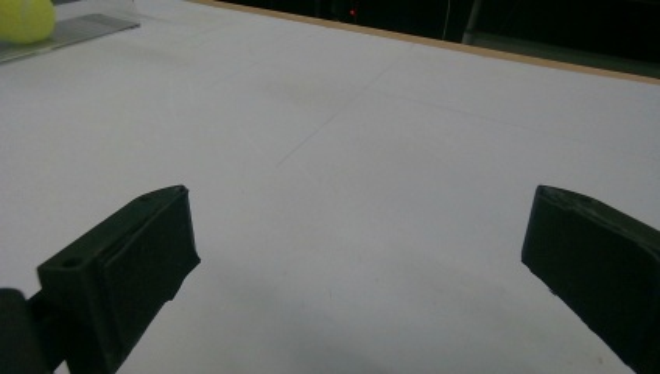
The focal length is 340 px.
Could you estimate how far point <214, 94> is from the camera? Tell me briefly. The camera is separated from point <214, 94> by 28.6 cm.
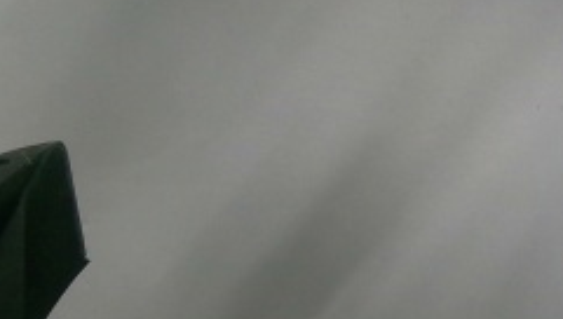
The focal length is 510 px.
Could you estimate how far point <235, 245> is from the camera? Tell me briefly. The camera is separated from point <235, 245> by 14.8 cm.
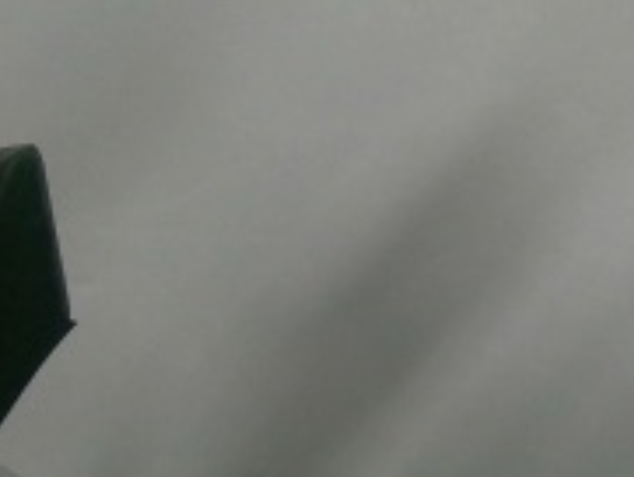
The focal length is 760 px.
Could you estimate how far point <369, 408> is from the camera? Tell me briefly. The camera is separated from point <369, 408> by 16.2 cm.
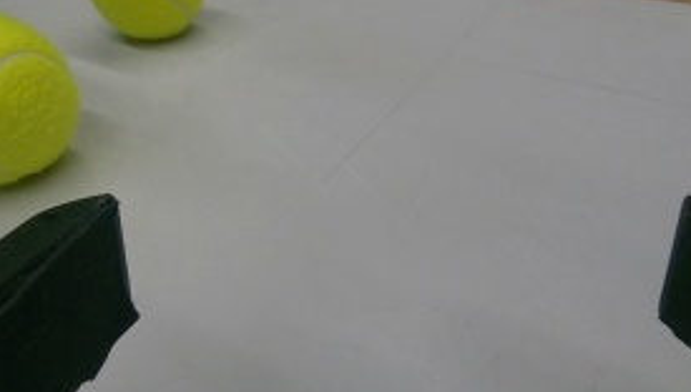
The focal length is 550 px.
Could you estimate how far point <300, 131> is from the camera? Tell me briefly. The camera is separated from point <300, 131> by 24.8 cm.
